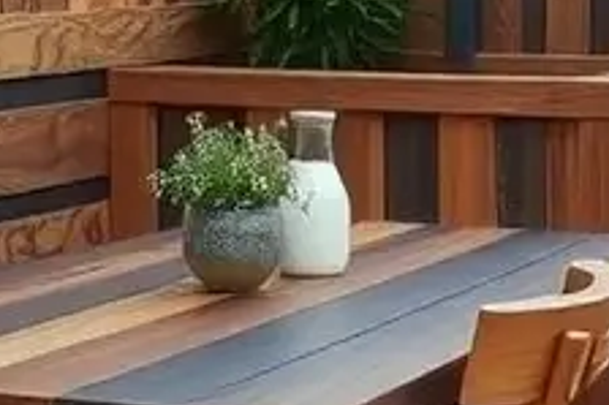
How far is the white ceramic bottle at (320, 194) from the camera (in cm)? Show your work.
Edges: (320, 111), (315, 280)
Physical size ~ 24.7 cm
Apparent size = sqrt((320 - 315)**2 + (280 - 111)**2) = 169 px
Focal length ~ 2570 px
Distance = focal length * physical size / apparent size = 2570 * 24.7 / 169 = 375.6 cm
